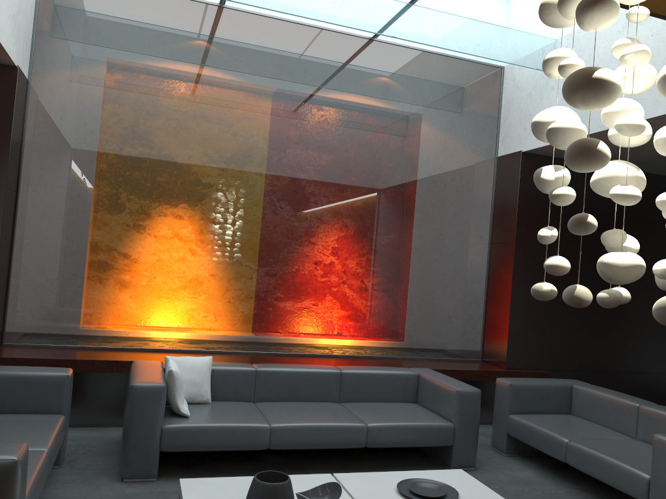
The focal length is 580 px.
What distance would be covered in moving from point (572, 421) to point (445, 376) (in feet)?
3.73

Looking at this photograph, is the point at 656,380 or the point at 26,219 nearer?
the point at 26,219

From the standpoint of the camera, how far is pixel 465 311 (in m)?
6.68

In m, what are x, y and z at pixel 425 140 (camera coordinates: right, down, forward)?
(1.04, -1.23, 6.52)

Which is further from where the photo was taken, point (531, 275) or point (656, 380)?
point (656, 380)

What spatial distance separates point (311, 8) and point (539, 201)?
10.6 ft

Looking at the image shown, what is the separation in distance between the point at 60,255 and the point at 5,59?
1.73m

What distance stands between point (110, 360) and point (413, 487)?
277 centimetres

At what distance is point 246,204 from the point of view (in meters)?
5.88

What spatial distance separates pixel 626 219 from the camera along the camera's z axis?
22.4 ft

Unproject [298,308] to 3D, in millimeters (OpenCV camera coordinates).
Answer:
(-365, 617, 6048)

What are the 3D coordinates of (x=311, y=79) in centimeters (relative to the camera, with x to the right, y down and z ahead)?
(-23, -180, 610)

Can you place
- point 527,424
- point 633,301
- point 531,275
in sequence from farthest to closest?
point 633,301 > point 531,275 > point 527,424

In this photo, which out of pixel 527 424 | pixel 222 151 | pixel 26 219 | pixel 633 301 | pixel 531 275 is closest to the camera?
pixel 527 424

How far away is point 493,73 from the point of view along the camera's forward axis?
6808 millimetres

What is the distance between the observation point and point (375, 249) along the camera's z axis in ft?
20.8

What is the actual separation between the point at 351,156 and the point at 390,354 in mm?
2220

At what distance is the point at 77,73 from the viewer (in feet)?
17.7

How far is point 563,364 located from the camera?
257 inches

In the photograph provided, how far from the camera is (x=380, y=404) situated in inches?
198

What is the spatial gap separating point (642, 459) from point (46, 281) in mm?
5103

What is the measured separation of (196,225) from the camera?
225 inches

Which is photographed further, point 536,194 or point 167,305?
point 536,194
